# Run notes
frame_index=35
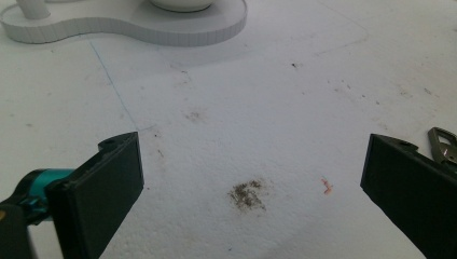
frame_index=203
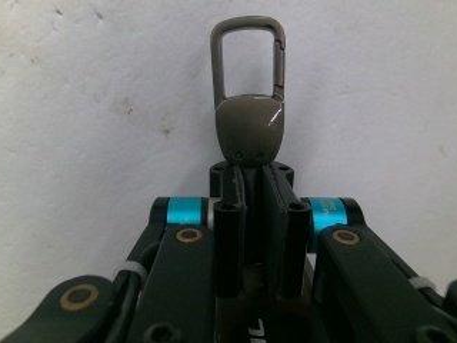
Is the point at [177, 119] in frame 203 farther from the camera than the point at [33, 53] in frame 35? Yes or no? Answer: no
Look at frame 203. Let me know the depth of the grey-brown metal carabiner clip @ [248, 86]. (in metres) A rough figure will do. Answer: approx. 0.11 meters
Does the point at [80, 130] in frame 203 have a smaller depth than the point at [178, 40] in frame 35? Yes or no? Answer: yes
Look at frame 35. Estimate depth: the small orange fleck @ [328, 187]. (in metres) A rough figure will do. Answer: approx. 0.16 meters
